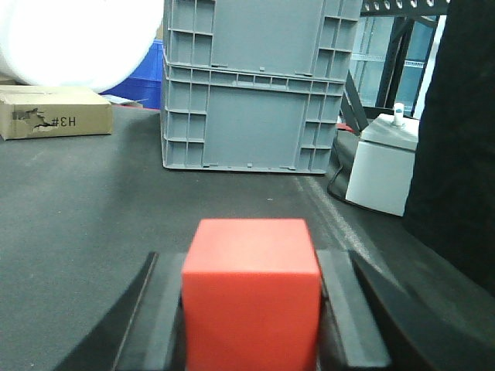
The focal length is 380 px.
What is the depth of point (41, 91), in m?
1.026
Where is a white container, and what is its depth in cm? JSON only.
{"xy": [382, 165], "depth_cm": 73.4}
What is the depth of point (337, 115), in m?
0.870
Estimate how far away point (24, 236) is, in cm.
54.8
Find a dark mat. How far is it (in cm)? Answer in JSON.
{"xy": [92, 216], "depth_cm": 62.6}
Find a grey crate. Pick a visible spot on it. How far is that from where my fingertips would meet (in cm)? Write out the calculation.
Where the fingertips would meet: pixel (248, 268), depth ≈ 12.0 cm
Grey crate: pixel (248, 115), depth ≈ 84.6 cm
Ahead = object depth - fingertip depth = 84.6 - 12.0 = 72.6 cm
Right of the fingertips ≈ 0.1 cm
Down from the fingertips ≈ -15.7 cm
Straight-line distance = sqrt(ahead^2 + right^2 + down^2) = sqrt(72.6^2 + 0.1^2 + (-15.7)^2) = 74.3 cm
